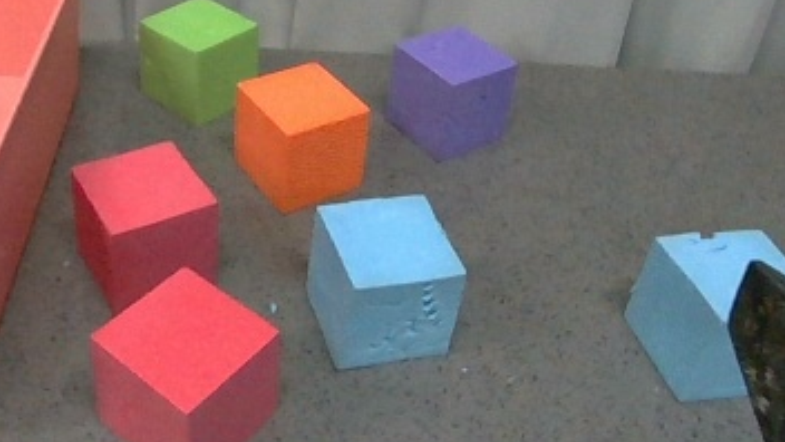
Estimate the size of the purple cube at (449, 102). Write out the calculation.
Physical span ≈ 9.7 cm
Endpoints: (443, 160), (459, 27)
Apparent span = sqrt((459 - 443)^2 + (160 - 27)^2) = 134 px
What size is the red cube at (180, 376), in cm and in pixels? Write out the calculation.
Physical span ≈ 8.3 cm
Endpoints: (120, 437), (249, 308)
Apparent span = sqrt((249 - 120)^2 + (437 - 308)^2) = 182 px
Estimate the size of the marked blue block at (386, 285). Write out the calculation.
Physical span ≈ 8.3 cm
Endpoints: (374, 200), (398, 361)
Apparent span = sqrt((398 - 374)^2 + (361 - 200)^2) = 163 px
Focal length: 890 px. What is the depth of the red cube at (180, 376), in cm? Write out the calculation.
Depth = focal length * physical span / apparent span = 890 * 8.3 / 182 = 40.6 cm
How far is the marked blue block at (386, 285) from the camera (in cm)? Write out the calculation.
Depth = focal length * physical span / apparent span = 890 * 8.3 / 163 = 45.3 cm
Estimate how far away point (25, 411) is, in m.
0.419
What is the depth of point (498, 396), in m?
0.443
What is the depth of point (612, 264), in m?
0.530
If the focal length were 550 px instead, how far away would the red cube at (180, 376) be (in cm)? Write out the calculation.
Depth = focal length * physical span / apparent span = 550 * 8.3 / 182 = 25.1 cm
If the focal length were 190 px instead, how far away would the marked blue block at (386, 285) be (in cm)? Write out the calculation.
Depth = focal length * physical span / apparent span = 190 * 8.3 / 163 = 9.7 cm
